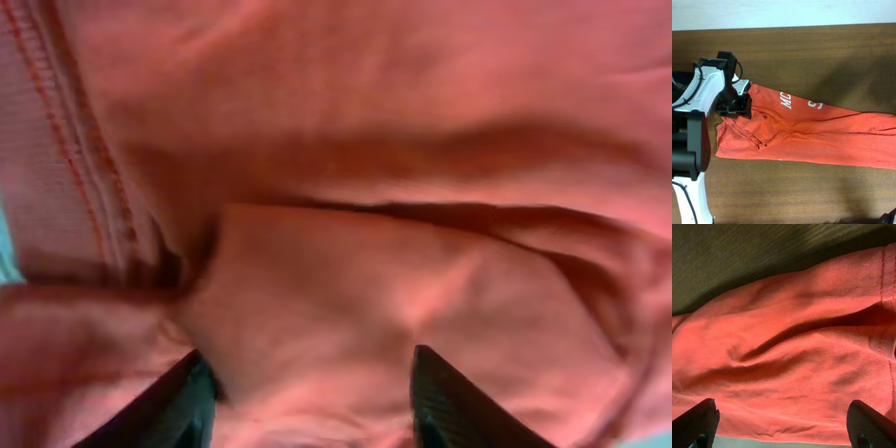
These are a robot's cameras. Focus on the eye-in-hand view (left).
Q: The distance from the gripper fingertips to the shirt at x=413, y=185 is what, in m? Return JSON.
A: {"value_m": 0.050}
